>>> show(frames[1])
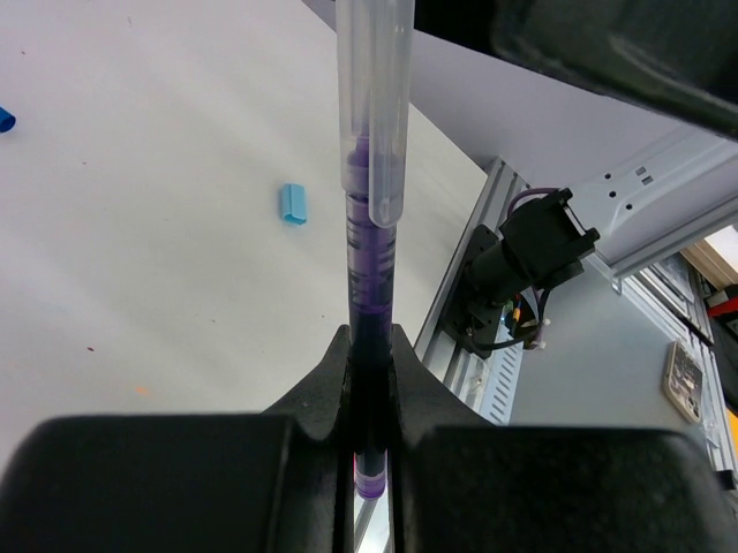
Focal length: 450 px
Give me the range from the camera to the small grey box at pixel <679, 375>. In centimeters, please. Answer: 72.1 centimetres
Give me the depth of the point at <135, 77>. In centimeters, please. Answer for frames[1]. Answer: 41.5 centimetres
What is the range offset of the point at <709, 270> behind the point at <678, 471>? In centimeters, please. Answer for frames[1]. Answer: 93.2 centimetres
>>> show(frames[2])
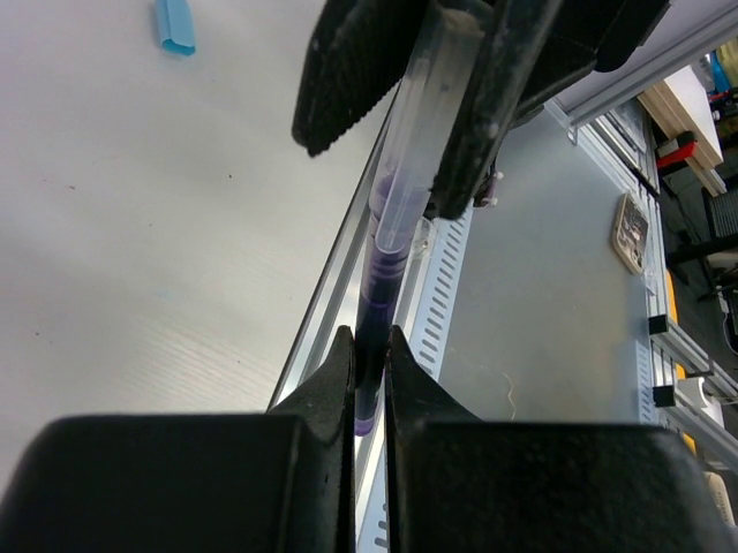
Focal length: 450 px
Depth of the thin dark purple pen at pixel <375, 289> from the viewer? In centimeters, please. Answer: 11.5 centimetres
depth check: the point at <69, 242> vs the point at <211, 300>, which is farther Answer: the point at <211, 300>
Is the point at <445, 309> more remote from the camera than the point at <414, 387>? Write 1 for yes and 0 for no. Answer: 1
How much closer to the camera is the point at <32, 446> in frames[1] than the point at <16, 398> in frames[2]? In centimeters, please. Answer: 18.1 centimetres
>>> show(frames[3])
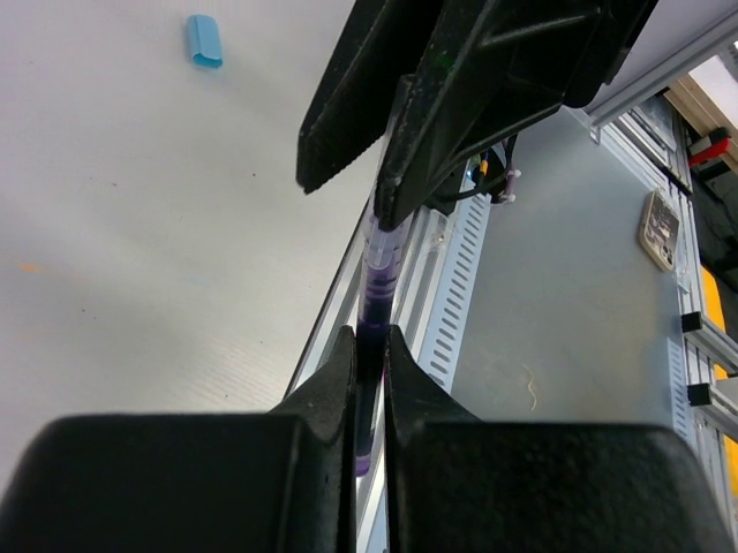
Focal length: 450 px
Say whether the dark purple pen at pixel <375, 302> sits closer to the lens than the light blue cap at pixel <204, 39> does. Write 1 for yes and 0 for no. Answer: 1
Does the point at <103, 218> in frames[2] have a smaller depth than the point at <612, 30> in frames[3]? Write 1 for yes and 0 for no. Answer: 0
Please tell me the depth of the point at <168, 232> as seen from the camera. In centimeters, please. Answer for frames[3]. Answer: 29.7 centimetres
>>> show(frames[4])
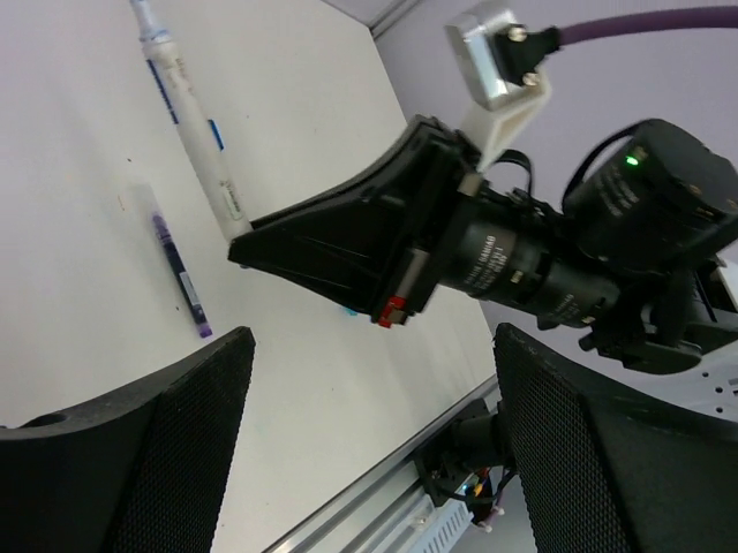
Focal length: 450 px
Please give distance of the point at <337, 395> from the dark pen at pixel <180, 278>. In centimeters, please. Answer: 19.9 centimetres
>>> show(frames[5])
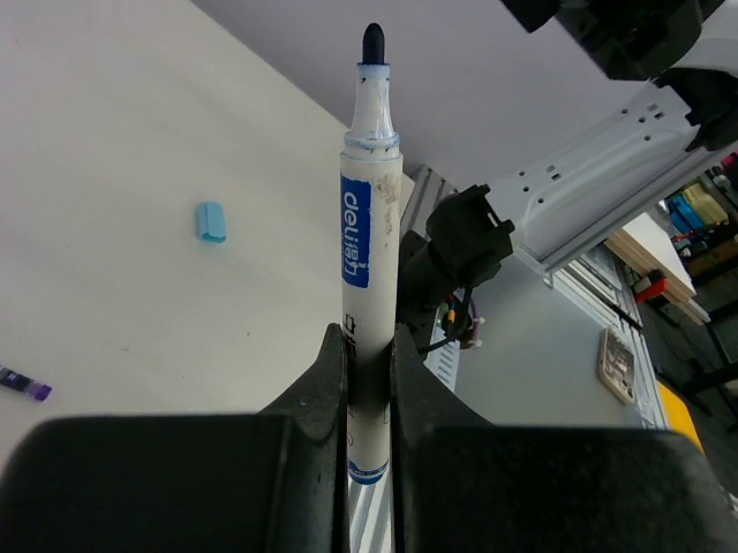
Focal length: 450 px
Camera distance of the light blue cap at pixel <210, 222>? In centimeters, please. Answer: 41.8 centimetres
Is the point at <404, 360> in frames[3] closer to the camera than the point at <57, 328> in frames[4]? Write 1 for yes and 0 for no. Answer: 1
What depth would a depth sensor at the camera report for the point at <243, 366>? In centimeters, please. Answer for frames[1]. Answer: 34.1 centimetres
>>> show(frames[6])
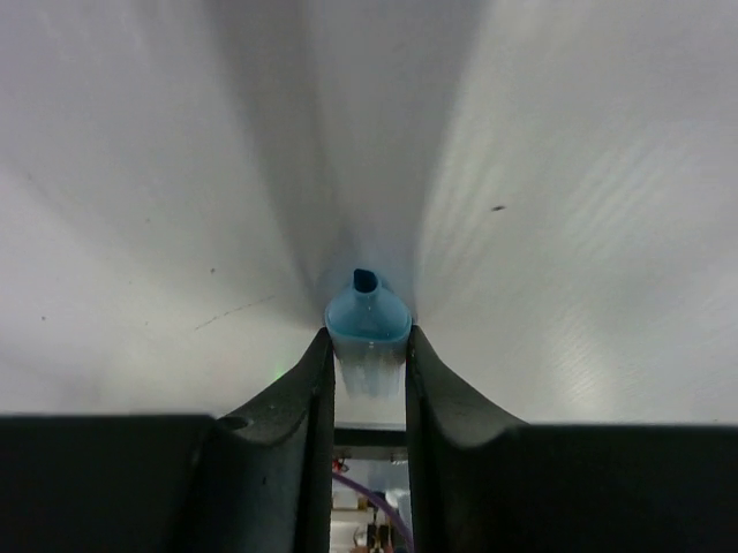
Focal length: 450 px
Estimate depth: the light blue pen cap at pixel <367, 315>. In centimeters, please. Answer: 12.8 centimetres
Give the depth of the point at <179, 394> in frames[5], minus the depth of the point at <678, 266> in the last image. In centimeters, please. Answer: 21.5 centimetres
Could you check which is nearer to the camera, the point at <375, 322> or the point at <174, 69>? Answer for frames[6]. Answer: the point at <174, 69>
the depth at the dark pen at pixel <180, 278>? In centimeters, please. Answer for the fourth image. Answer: 37.8 centimetres
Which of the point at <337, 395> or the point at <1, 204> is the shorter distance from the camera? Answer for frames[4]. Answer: the point at <1, 204>
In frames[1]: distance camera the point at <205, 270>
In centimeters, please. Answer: 36.2 centimetres
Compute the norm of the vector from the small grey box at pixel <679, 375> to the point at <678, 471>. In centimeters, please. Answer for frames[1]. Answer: 84.5 centimetres
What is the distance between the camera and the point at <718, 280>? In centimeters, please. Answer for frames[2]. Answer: 362.3 centimetres
